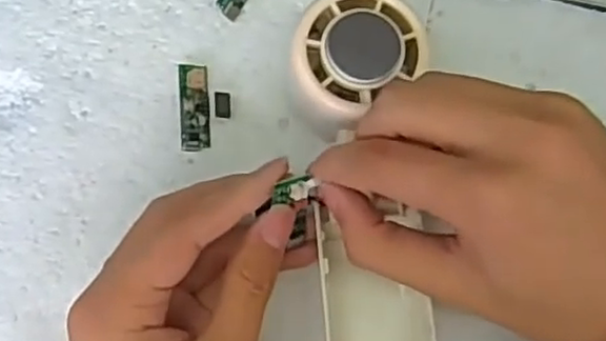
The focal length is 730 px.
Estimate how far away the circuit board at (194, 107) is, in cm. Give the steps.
Edges: (192, 65), (196, 152)
Actual size: about 4.0 cm
Size in the image = sqrt((196 - 192)^2 + (152 - 65)^2) = 87 px
Distance from the camera = focal length * actual size / size in the image = 730 * 4.0 / 87 = 33.6 cm
